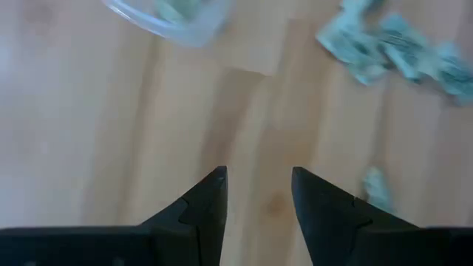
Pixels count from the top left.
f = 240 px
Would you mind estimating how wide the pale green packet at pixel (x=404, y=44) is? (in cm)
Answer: 2.8 cm
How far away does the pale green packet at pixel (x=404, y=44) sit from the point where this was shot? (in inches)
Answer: Close to 7.0 in.
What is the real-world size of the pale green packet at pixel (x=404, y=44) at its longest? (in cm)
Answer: It measures roughly 4.6 cm.
